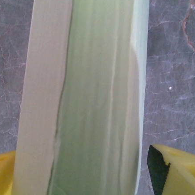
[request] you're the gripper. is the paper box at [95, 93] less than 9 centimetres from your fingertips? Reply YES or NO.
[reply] YES
